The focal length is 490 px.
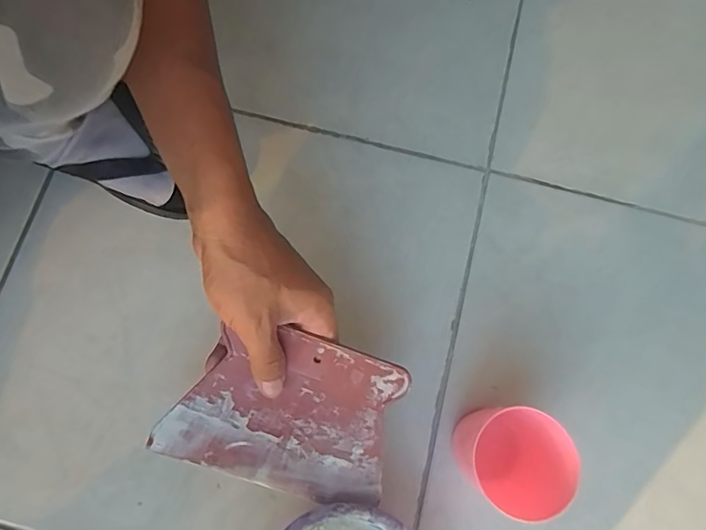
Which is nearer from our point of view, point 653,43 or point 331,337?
point 331,337

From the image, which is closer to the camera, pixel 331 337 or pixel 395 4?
pixel 331 337

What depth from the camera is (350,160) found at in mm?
484

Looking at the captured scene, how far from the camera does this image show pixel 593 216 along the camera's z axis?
47.5cm

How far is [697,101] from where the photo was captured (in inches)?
19.36

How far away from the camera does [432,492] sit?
0.409m

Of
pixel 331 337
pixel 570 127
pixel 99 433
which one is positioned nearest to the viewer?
pixel 331 337

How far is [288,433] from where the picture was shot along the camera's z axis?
1.164 ft

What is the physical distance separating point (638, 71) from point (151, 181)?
19.15 inches

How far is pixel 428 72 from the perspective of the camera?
516 millimetres

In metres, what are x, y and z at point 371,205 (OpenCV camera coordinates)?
(0.018, -0.057, 0.475)

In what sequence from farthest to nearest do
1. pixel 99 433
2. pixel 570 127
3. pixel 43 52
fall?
pixel 570 127 → pixel 99 433 → pixel 43 52

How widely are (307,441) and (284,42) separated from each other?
0.396 metres

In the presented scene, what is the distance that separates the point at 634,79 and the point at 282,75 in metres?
0.356

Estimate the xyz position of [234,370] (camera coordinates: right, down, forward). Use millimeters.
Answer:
(-82, 73, 342)

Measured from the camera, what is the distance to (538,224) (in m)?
0.469

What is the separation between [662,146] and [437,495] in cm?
39.5

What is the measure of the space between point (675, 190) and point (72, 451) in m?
0.593

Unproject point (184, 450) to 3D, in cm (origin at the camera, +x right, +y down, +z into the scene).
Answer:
(-12.0, 13.2, 35.3)

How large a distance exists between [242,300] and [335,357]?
0.084 meters

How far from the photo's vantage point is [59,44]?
124 millimetres

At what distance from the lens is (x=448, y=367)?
43.4 centimetres
